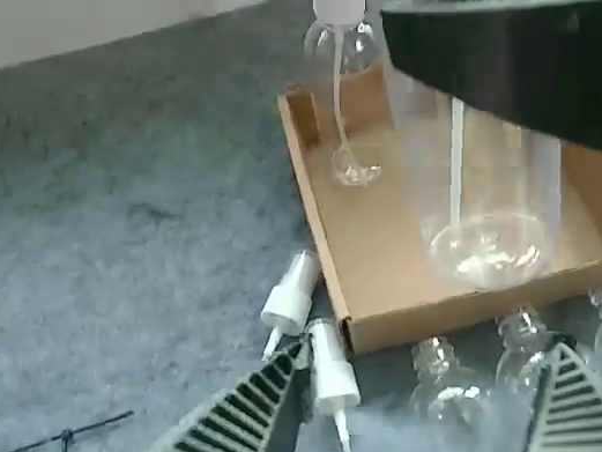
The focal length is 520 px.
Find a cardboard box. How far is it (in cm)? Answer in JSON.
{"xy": [389, 297], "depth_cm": 27.4}
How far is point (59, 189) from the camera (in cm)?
35.0
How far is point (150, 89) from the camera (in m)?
0.39
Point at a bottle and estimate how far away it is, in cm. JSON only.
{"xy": [448, 399], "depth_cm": 22.2}
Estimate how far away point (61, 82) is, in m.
0.41
